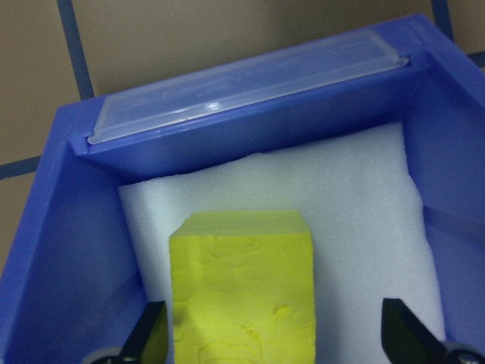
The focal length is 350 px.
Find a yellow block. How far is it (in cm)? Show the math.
Pixel: (242, 296)
Opposite edges: (172, 287), (314, 287)
Size in pixels = 314 - 172 = 142 px
Real size ≈ 6.1 cm
Depth = focal length * real size / size in pixels = 350 * 6.1 / 142 = 15.0 cm
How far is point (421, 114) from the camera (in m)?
0.179
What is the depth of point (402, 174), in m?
0.202
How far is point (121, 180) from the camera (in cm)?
20.8
